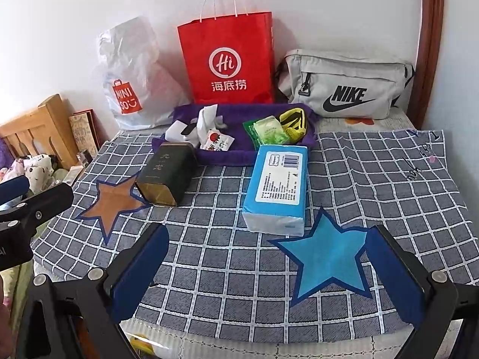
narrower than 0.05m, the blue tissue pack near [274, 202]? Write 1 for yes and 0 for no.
0
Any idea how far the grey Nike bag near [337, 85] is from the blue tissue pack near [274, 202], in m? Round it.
0.37
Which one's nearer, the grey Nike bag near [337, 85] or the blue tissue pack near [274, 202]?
blue tissue pack
